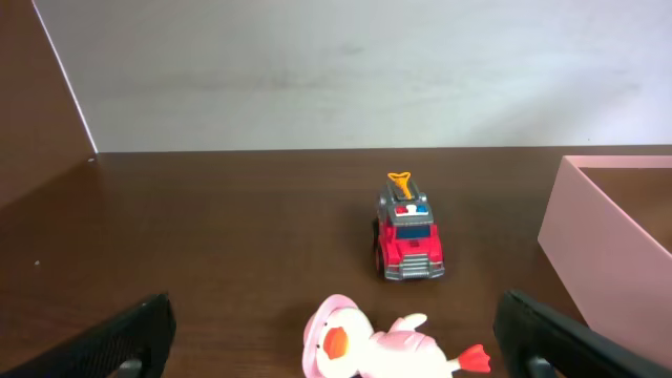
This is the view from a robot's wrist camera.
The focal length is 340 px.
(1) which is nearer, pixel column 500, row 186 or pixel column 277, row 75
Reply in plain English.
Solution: Pixel column 500, row 186 is in front.
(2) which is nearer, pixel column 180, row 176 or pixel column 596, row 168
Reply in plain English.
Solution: Pixel column 596, row 168 is in front.
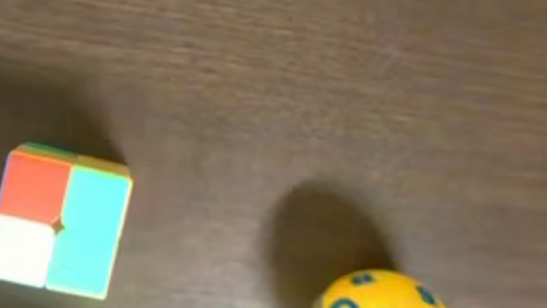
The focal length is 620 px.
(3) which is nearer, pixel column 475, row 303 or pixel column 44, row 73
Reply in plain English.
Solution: Pixel column 44, row 73 is in front.
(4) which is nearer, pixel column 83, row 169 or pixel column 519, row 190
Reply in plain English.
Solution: Pixel column 83, row 169 is in front.
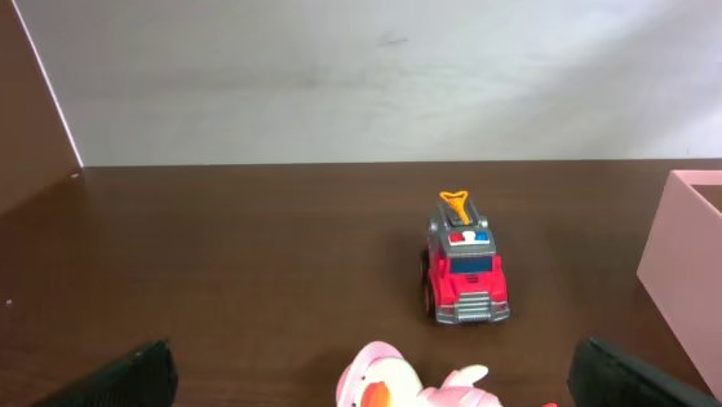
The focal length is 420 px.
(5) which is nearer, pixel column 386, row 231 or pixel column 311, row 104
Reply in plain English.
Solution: Pixel column 386, row 231 is in front.
